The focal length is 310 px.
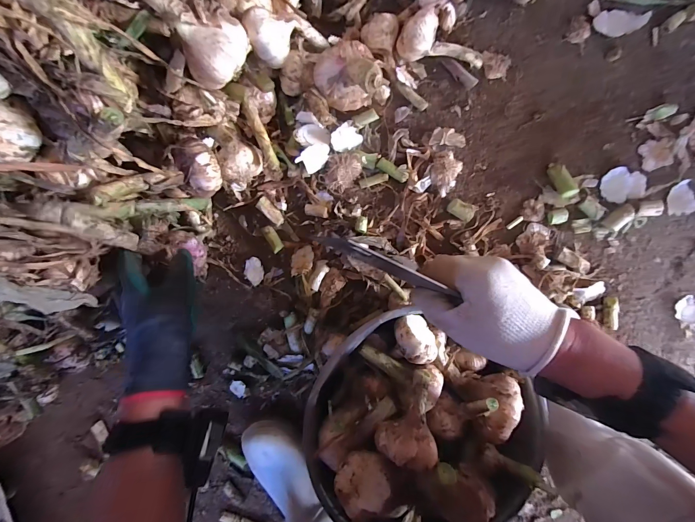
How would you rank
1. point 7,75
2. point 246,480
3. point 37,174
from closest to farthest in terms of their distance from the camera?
point 7,75
point 37,174
point 246,480

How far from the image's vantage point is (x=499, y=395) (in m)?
0.32

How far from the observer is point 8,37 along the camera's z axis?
207 millimetres

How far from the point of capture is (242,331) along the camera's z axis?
18.65 inches

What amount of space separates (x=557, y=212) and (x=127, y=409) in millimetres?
529

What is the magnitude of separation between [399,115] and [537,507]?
63.5cm

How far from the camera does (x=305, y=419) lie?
32.5 centimetres

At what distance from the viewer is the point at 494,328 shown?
0.23m

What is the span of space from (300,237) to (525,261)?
0.31 m

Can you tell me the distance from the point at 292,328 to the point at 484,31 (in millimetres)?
466

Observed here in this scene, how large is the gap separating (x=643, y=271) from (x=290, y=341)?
502 mm

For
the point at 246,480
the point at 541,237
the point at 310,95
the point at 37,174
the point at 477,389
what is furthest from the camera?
the point at 246,480

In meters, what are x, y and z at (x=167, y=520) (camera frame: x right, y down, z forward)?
(-0.147, 0.211, 0.253)

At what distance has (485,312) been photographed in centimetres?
23.0

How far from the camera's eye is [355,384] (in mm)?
364

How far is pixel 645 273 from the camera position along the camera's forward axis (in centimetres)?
42.8

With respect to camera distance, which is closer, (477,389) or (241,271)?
(477,389)

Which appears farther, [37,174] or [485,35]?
[485,35]

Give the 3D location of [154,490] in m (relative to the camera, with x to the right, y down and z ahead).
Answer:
(-0.157, 0.186, 0.253)

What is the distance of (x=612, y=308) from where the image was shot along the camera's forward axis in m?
0.42

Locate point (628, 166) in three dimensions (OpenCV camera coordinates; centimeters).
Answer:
(36.1, -12.1, 39.9)

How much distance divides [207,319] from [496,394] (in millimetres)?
406

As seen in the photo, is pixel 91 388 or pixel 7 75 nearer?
pixel 7 75
